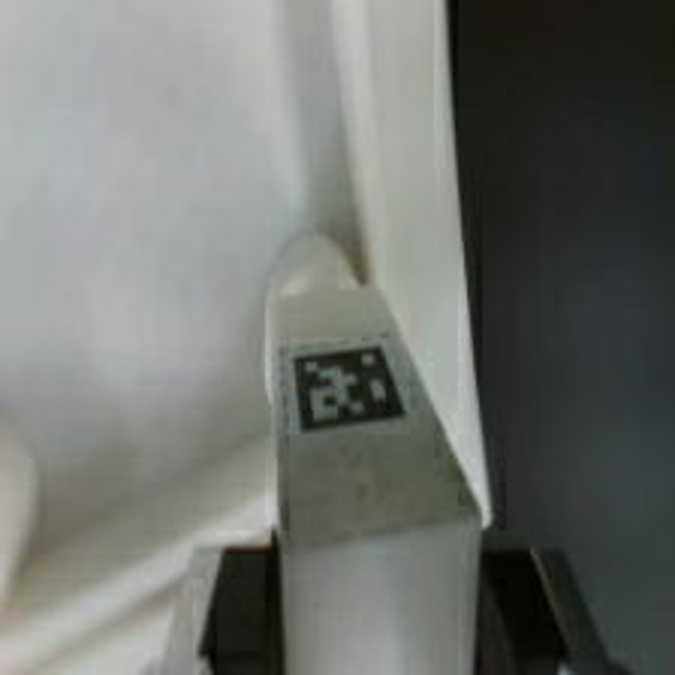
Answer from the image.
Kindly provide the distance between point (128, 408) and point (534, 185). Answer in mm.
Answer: Straight line: 152 mm.
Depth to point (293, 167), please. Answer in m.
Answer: The camera is 0.159 m from point (293, 167).
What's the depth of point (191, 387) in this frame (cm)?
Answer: 16.8 cm or so.
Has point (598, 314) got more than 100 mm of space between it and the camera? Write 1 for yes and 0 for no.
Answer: 1
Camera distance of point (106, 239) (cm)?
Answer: Point (106, 239) sits about 15.6 cm away.
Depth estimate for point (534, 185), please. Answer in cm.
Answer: I'd estimate 17.4 cm.
